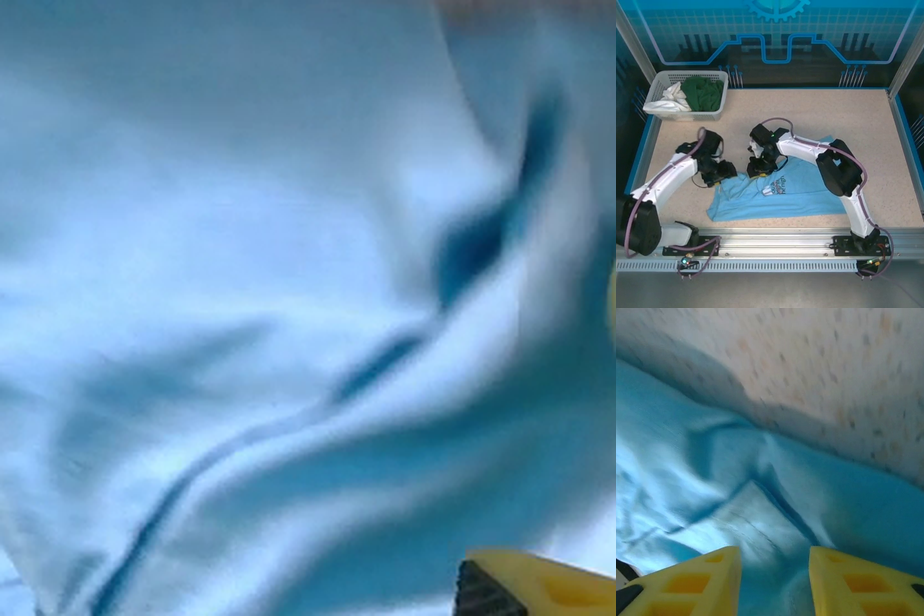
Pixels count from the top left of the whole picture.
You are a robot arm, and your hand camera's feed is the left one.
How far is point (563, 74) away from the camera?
0.160m

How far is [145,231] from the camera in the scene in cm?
12.8

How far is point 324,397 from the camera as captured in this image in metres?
0.158

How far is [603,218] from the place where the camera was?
17.0 cm

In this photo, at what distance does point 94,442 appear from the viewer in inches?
5.85

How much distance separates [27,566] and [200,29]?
0.323ft

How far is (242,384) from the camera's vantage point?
0.151 m

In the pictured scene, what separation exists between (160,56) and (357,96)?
0.030 metres

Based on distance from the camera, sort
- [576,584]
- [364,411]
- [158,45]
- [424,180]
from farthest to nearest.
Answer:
[364,411]
[424,180]
[158,45]
[576,584]

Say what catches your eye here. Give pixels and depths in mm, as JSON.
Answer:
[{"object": "rumpled blue cloth", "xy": [156, 251], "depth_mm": 131}]

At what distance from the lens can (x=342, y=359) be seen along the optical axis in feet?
0.505

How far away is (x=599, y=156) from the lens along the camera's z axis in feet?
0.549

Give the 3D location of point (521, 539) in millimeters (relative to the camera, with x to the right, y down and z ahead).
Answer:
(38, 41, 162)

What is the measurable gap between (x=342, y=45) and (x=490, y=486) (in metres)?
0.087

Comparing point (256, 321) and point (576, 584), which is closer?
point (576, 584)

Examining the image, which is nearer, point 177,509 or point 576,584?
point 576,584

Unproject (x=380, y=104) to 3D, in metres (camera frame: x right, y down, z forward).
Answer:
(0.010, -0.030, 0.129)

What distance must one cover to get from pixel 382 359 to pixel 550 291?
1.37 inches
